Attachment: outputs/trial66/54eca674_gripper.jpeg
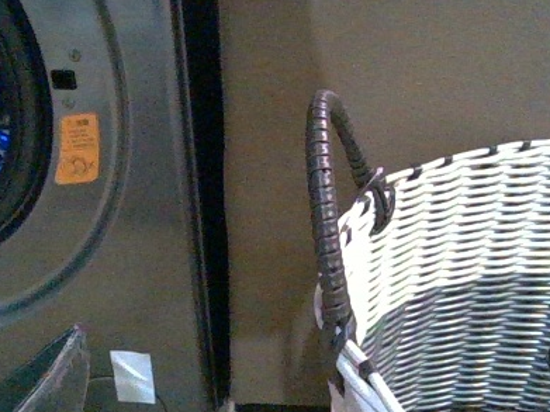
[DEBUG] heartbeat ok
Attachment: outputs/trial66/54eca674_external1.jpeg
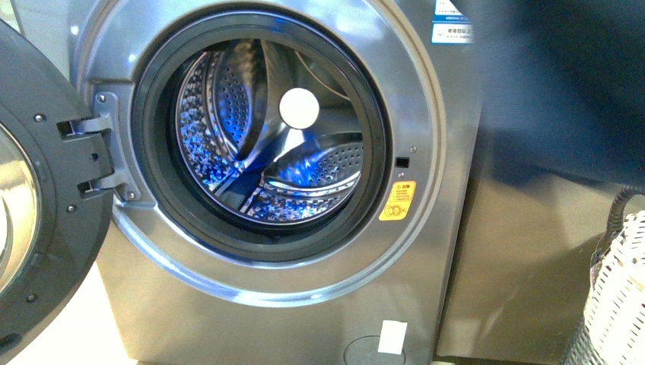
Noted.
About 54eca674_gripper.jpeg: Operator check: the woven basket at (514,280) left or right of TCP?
right
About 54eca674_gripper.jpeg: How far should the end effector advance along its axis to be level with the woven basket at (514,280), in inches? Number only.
12.2
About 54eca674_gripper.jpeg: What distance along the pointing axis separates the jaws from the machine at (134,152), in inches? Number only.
13.4
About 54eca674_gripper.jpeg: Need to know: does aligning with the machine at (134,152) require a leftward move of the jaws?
Yep
